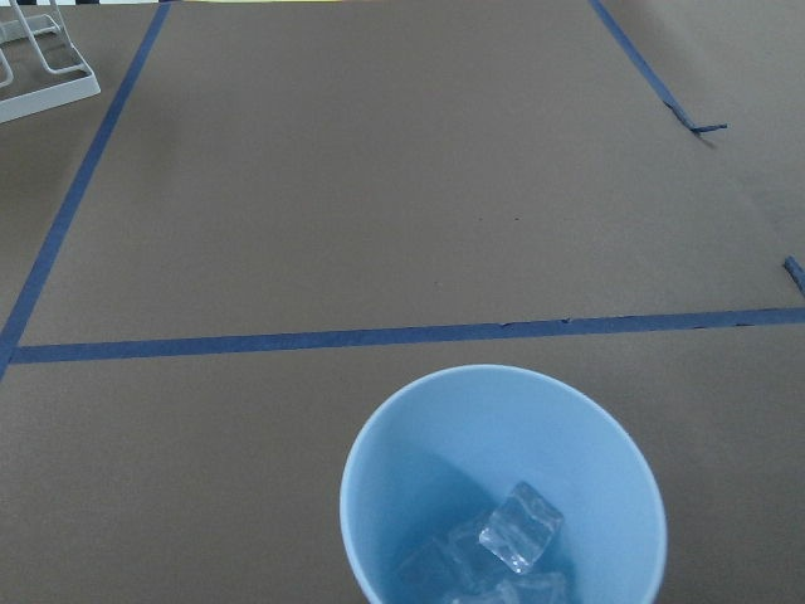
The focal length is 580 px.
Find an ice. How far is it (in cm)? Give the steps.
Position in the image: (518, 531)
Edge pixels: (498, 557), (545, 501)
Span in pixels = sqrt((545 - 498)^2 + (557 - 501)^2) = 73 px
Physical span: about 2.5 cm
Depth = focal length * physical span / span in pixels = 580 * 2.5 / 73 = 19.9 cm
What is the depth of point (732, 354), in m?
0.278
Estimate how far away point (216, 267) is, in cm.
30.9
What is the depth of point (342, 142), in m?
0.388
